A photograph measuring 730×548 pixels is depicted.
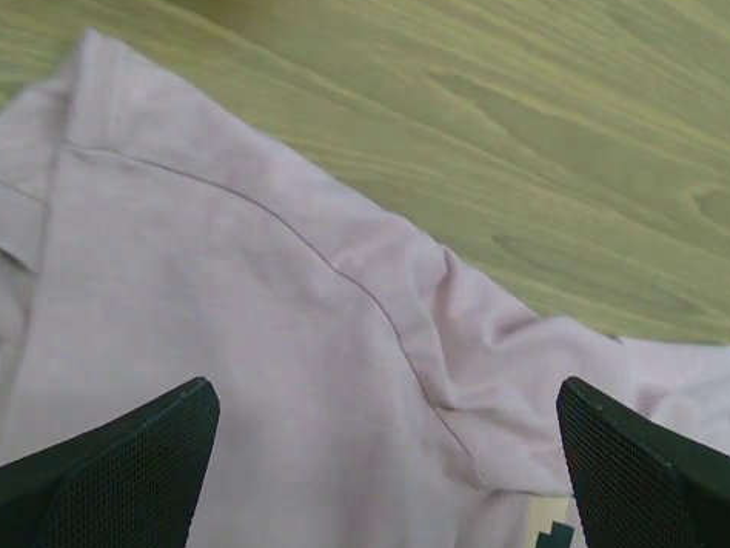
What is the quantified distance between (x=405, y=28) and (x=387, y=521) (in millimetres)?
233

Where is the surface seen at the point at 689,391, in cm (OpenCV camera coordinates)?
(17.9, 6.5, 31.5)

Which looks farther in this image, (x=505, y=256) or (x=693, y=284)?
(x=693, y=284)

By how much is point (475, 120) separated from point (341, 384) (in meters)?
0.154

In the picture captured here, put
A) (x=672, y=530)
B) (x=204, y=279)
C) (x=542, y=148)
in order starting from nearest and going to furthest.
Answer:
(x=672, y=530), (x=204, y=279), (x=542, y=148)

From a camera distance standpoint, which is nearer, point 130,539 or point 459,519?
point 130,539

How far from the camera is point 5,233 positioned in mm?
216

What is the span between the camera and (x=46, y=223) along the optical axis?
0.222 m

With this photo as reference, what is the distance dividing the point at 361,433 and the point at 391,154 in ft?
0.426

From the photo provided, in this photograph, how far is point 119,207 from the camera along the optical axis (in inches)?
9.11

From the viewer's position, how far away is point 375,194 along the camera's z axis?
0.281 meters

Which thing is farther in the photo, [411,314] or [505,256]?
[505,256]

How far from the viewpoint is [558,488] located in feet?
0.883

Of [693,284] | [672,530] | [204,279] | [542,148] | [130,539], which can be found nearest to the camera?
[672,530]

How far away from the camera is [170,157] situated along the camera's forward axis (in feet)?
0.793

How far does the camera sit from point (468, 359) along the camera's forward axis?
266mm

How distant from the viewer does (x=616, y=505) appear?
10.3 centimetres

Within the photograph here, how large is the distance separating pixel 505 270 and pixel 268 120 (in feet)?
0.435

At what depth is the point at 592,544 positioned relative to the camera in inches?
4.64

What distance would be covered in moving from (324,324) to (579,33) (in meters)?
0.239

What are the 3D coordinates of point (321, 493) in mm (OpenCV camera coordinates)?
(-18, 88, 237)

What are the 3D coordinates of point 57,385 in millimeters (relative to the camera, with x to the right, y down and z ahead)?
(-107, 39, 215)

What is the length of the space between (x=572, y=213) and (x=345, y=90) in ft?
0.450
